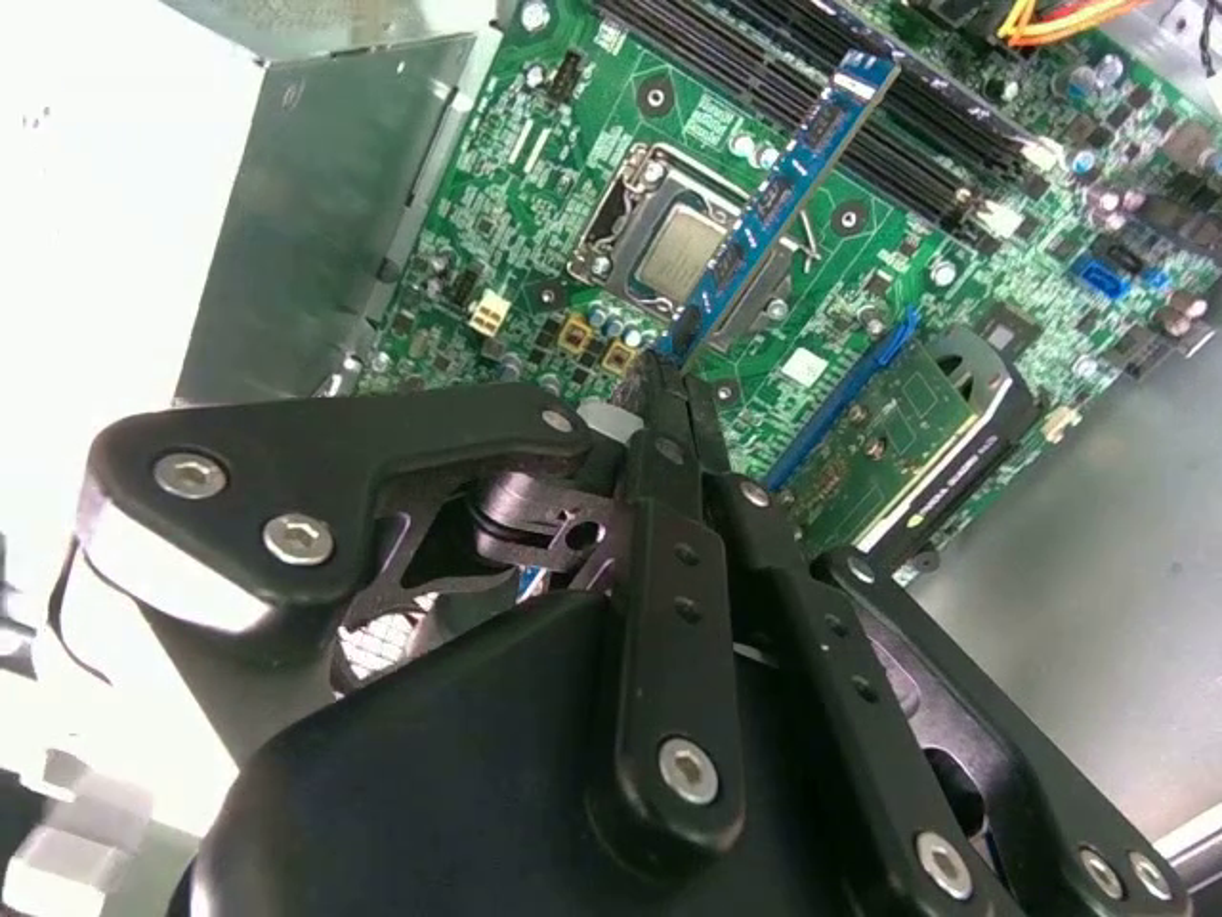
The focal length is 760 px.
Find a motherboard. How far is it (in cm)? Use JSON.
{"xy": [1016, 218], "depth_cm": 23.2}
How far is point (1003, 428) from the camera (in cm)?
21.2
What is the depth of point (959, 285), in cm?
26.3
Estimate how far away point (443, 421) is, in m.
0.103
